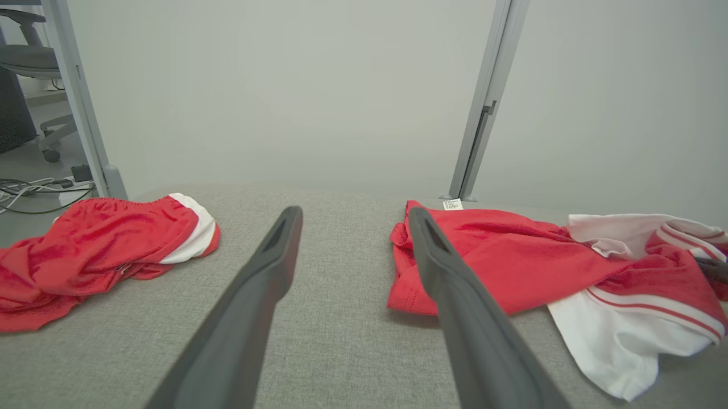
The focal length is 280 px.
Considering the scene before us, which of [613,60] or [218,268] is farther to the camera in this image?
[613,60]

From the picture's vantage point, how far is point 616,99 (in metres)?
0.649

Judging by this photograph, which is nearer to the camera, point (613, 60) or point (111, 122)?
point (613, 60)

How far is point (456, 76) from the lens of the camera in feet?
2.117

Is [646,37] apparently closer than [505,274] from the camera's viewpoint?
No

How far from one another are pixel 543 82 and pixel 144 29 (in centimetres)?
93.8

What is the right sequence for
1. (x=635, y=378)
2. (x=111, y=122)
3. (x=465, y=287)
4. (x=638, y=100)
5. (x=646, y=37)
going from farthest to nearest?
(x=111, y=122)
(x=638, y=100)
(x=646, y=37)
(x=635, y=378)
(x=465, y=287)

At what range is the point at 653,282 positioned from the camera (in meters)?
0.242

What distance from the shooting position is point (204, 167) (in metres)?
0.767

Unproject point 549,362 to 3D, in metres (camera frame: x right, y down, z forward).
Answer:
(0.148, 0.132, 0.214)

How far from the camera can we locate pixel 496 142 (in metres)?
0.713

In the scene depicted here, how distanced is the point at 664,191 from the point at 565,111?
415mm

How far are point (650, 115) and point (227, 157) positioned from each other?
1097 mm

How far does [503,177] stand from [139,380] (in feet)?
2.647

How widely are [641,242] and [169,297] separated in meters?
0.470

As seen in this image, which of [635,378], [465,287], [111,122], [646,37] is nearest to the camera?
[465,287]

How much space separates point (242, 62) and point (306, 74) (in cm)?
15.5

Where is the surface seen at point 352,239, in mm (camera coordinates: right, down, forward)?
(-12, 51, 334)

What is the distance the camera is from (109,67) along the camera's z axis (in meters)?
0.655

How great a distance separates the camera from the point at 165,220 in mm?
291

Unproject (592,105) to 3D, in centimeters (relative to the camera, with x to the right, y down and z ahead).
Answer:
(56.4, -22.4, 65.9)

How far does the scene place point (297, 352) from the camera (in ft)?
0.682

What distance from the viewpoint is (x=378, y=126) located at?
70.1 cm
